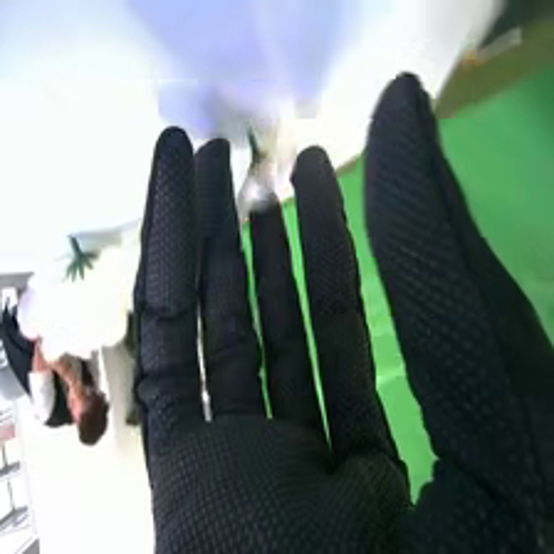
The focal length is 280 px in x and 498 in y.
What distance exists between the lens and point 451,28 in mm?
142

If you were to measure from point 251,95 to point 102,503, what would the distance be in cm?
338.5

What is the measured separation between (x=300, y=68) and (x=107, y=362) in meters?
3.22

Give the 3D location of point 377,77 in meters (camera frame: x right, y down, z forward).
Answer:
(0.054, -0.062, 0.155)

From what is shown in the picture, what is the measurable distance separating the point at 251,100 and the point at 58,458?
11.668 feet

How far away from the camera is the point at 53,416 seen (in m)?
1.96

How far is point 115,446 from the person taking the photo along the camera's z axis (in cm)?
276.9

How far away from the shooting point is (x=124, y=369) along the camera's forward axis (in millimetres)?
2865

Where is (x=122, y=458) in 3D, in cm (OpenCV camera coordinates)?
(-157.9, 103.8, 278.4)

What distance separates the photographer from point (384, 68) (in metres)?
0.15

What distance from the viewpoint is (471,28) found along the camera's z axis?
5.91 inches

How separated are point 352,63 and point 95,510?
11.328ft

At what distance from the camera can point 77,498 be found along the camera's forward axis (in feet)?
8.92

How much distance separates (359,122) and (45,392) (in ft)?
7.96

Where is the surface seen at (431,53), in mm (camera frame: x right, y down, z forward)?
(85, -70, 154)

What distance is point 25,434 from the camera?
2750 mm

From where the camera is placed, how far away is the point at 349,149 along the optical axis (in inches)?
9.47

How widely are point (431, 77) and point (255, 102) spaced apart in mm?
126
